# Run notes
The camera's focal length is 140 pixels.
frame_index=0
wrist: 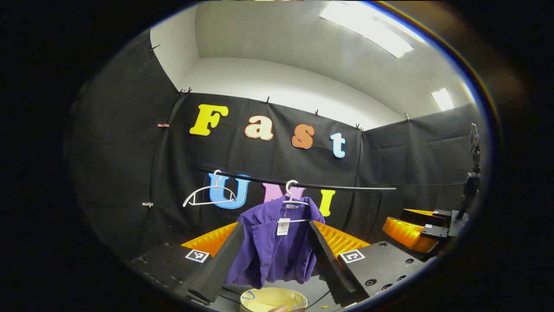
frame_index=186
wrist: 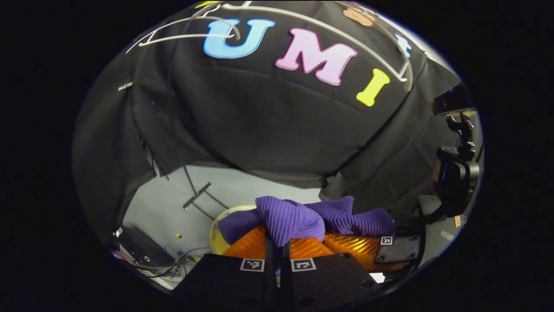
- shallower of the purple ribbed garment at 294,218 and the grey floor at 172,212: The purple ribbed garment
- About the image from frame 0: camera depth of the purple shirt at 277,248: 525 mm
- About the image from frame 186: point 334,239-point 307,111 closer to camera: Point 334,239
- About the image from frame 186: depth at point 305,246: 82 mm
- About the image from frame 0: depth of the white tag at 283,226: 528 mm
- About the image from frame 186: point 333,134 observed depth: 787 mm
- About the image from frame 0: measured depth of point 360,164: 1008 mm
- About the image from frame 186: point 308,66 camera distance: 484 mm
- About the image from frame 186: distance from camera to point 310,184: 1200 mm
